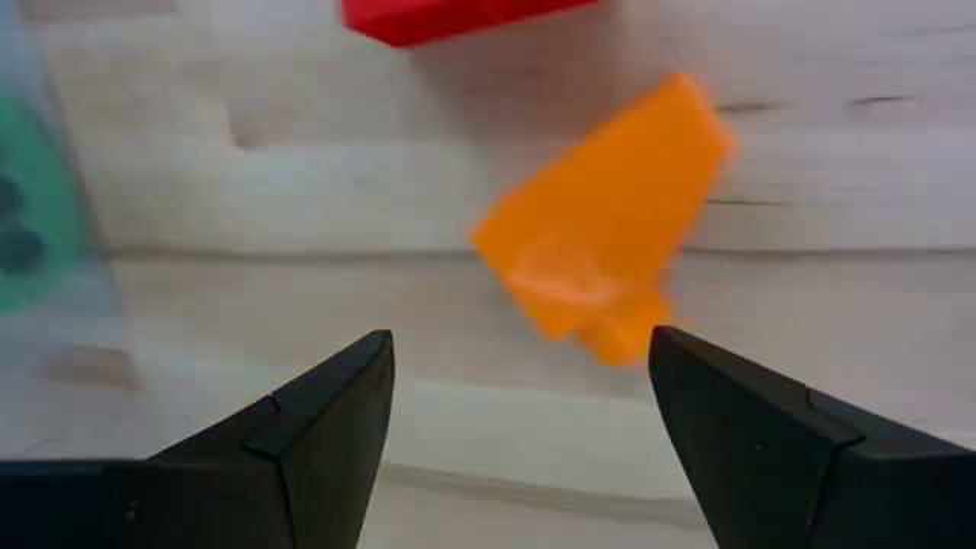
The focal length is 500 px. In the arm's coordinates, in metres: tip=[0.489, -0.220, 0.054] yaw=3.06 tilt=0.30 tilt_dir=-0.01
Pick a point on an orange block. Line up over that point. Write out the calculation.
Orange block: at (577, 238)
Where the gripper would land: (552, 309)
Gap right in the picture ~ 0.005 m
Gap up in the picture ~ 0.021 m
Picture right, in the arm's axes = (cos(yaw), sin(yaw)) = (cos(3.06), sin(3.06)) = (-0.997, 0.082)
Picture up, in the arm's axes = (-sin(yaw), cos(yaw)) = (-0.082, -0.997)
Move = gap right * picture right + gap up * picture up = 0.005 * (-0.997, 0.082) + 0.021 * (-0.082, -0.997) = (-0.007, -0.021) m
Goal = tip + move = (0.489, -0.220) + (-0.007, -0.021) = (0.482, -0.241) m
Distance to move = sqrt((-0.007)**2 + (-0.021)**2) = 0.022 m
Lined up already (within 0.02 m)? 0.022 >= 0.02, so no
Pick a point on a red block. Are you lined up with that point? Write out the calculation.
Red block: at (404, 23)
Where the gripper would land: (552, 309)
Gap right in the picture ~ -0.042 m
Gap up in the picture ~ 0.069 m
Picture right, in the arm's axes = (cos(yaw), sin(yaw)) = (cos(3.06), sin(3.06)) = (-0.997, 0.082)
Picture up, in the arm's axes = (-sin(yaw), cos(yaw)) = (-0.082, -0.997)
Move = gap right * picture right + gap up * picture up = -0.042 * (-0.997, 0.082) + 0.069 * (-0.082, -0.997) = (0.036, -0.072) m
Goal = tip + move = (0.489, -0.220) + (0.036, -0.072) = (0.525, -0.292) m
Distance to move = sqrt(0.036**2 + (-0.072)**2) = 0.080 m
Lined up (within 0.02 m)? 0.080 >= 0.02, so no
